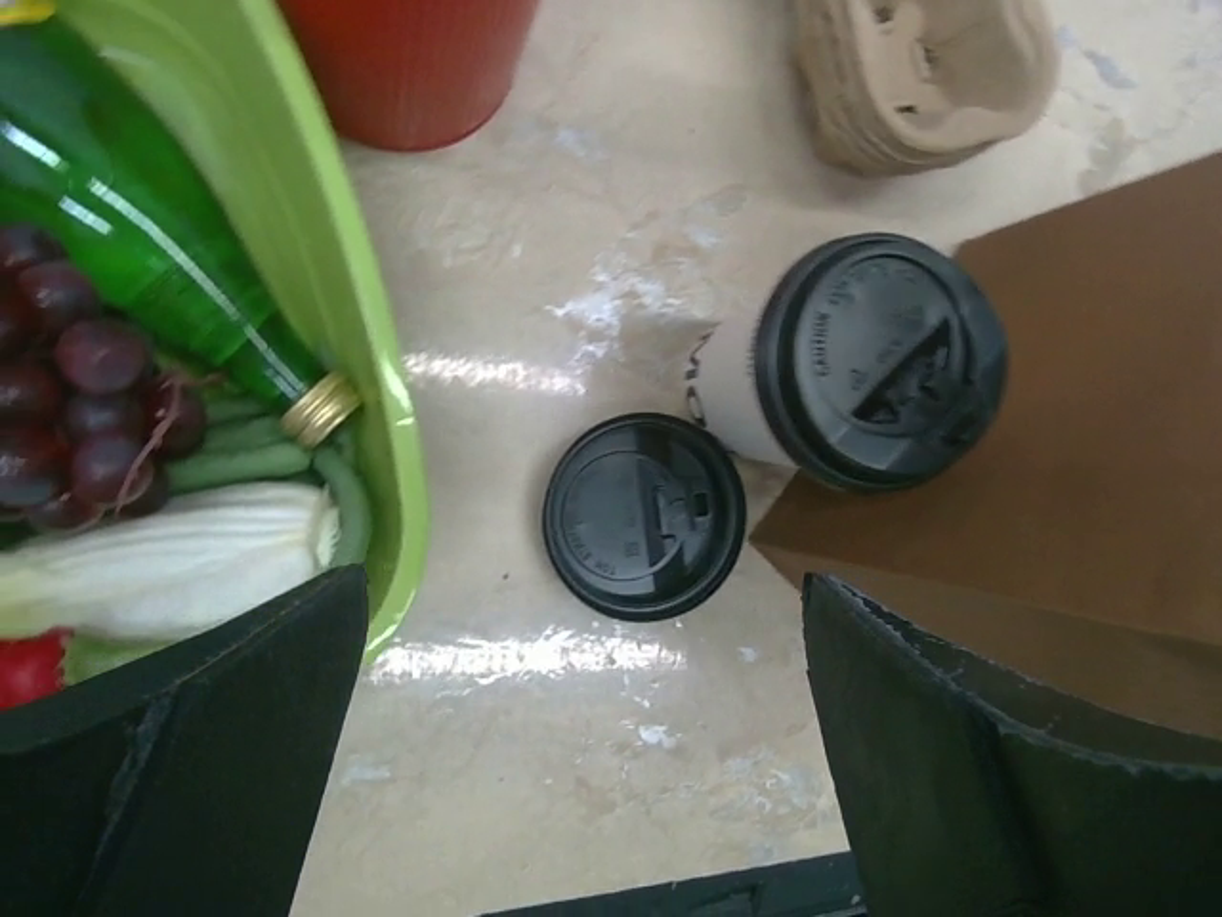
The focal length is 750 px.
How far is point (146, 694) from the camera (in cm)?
8.3
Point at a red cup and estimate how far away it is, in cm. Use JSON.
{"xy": [413, 75], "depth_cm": 25.4}
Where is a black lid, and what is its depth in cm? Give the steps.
Pixel: (642, 507)
Endpoints: (572, 589), (716, 445)
Apparent size = sqrt((716 - 572)^2 + (589 - 445)^2) = 204 px
Actual size ≈ 9.2 cm
Depth = focal length * actual size / apparent size = 750 * 9.2 / 204 = 33.8 cm
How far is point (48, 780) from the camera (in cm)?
6.4
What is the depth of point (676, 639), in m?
0.354
